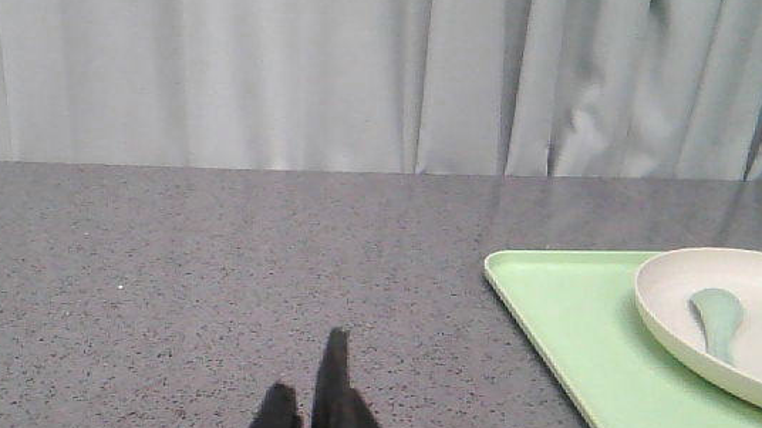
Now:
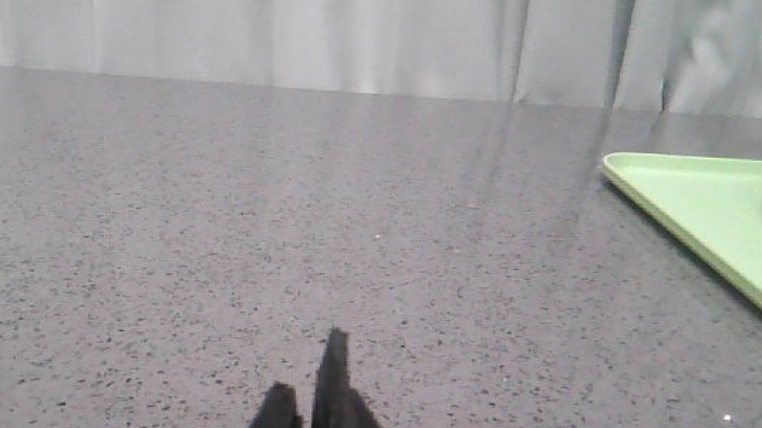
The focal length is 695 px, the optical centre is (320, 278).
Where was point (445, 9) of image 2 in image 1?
[348, 92]
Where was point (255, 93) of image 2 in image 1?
[172, 177]
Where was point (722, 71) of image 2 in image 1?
[600, 139]
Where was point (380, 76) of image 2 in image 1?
[291, 153]
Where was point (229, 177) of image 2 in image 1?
[146, 303]
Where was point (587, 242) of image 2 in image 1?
[464, 363]
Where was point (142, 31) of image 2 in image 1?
[58, 120]
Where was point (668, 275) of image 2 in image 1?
[528, 399]
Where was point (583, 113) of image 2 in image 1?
[478, 183]
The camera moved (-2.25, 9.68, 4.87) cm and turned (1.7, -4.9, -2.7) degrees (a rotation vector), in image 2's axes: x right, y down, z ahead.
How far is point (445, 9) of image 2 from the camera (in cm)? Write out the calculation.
Same point in image 1: (348, 92)
Lens distortion: small
With the camera's turn undone = (348, 92) rotated by (-1.7, 4.9, 2.7) degrees = (416, 116)
Disparity in y = 116 - 9 = 107 px
Pixels from centre = 116 - 278 = -162 px
Depth = (focal length * move down - pixels from centre * move ahead) / disparity = (695 * 9.68 - (-162) * 4.87) / 107 = (6727.6 - (-788.94)) / 107 = 7516.54 / 107 = 70.2 cm
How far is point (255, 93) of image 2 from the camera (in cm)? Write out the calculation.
Same point in image 1: (172, 177)
Lens distortion: small
With the camera's turn undone = (172, 177) rotated by (-1.7, 4.9, 2.7) degrees = (238, 194)
Disparity in y = 194 - 93 = 101 px
Pixels from centre = 194 - 278 = -84 px
Depth = (focal length * move down - pixels from centre * move ahead) / disparity = (695 * 9.68 - (-84) * 4.87) / 101 = (6727.6 - (-409.08)) / 101 = 7136.68 / 101 = 70.7 cm
